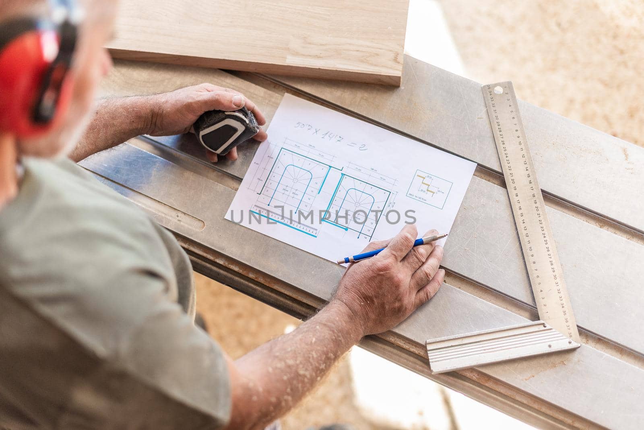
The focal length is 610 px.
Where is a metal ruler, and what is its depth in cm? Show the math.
Location: (532, 249)
Endpoints: (511, 84), (514, 357)
Apparent size = √((514 - 511)² + (357 - 84)²) = 273 px
Real size ≈ 36.4 cm
Distance = focal length × real size / apparent size = 610 × 36.4 / 273 = 81.3 cm
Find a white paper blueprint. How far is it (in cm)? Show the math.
Location: (344, 182)
Endpoints: (243, 179), (465, 187)
Apparent size = √((465 - 243)² + (187 - 179)²) = 222 px
Real size ≈ 31.2 cm
Distance = focal length × real size / apparent size = 610 × 31.2 / 222 = 85.7 cm
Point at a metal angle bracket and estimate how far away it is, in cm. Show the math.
Location: (495, 346)
Endpoints: (428, 355), (579, 344)
Apparent size = √((579 - 428)² + (355 - 344)²) = 151 px
Real size ≈ 19.7 cm
Distance = focal length × real size / apparent size = 610 × 19.7 / 151 = 79.6 cm
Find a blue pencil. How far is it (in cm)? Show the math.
Location: (377, 251)
Endpoints: (337, 263), (446, 234)
Apparent size = √((446 - 337)² + (263 - 234)²) = 113 px
Real size ≈ 14.9 cm
Distance = focal length × real size / apparent size = 610 × 14.9 / 113 = 80.4 cm
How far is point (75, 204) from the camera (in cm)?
57.7
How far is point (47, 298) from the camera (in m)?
0.547
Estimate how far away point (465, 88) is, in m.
0.893
